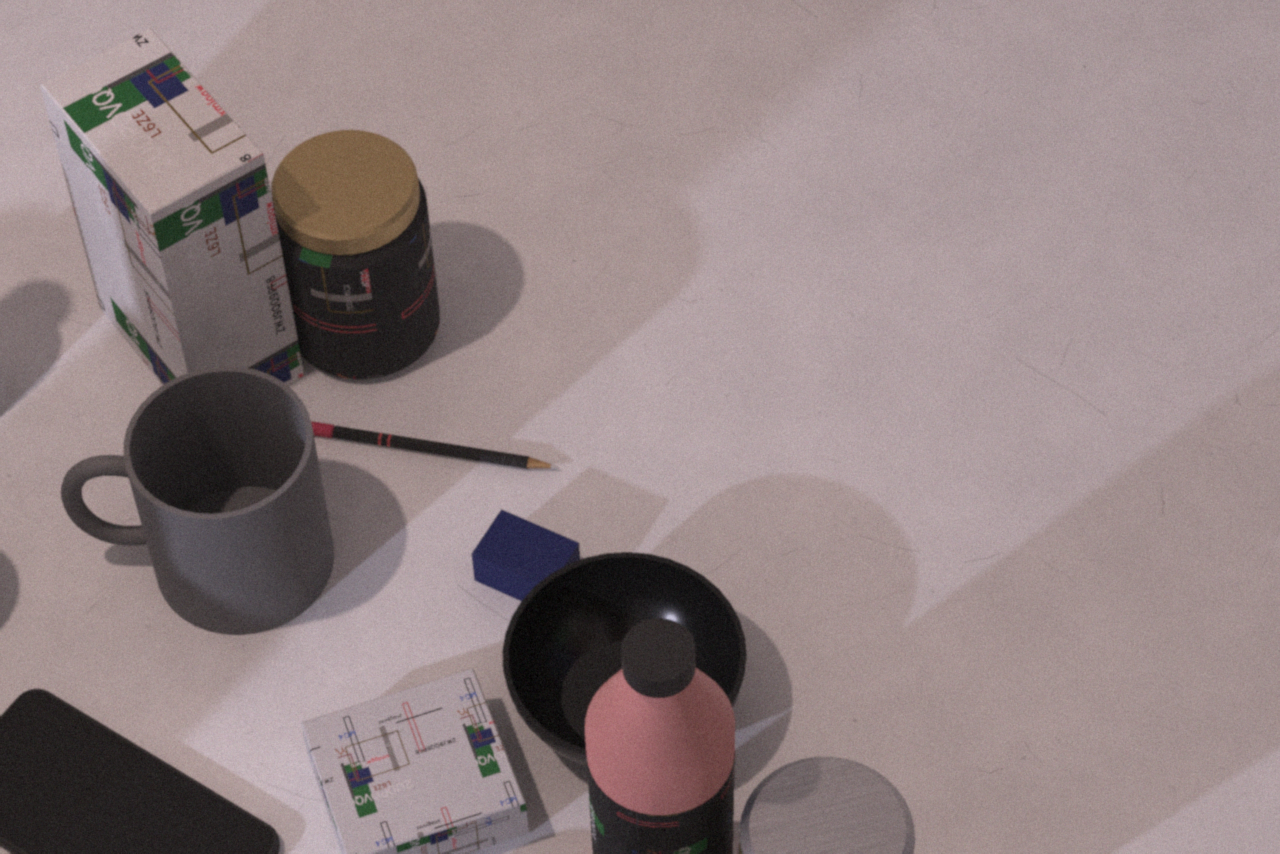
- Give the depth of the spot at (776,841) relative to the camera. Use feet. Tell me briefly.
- Maybe 3.9 feet.
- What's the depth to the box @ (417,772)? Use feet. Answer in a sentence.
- Its depth is about 4.3 feet.
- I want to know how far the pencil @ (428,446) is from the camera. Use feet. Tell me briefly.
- Around 4.8 feet.
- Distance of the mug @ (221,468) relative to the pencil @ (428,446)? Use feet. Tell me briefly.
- Around 0.3 feet, point to point.
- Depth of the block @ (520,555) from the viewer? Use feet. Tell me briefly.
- Around 4.6 feet.
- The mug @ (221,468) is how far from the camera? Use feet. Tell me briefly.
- Around 4.7 feet.
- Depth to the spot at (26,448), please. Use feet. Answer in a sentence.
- It's about 4.8 feet away.
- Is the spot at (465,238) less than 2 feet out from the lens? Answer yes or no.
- no
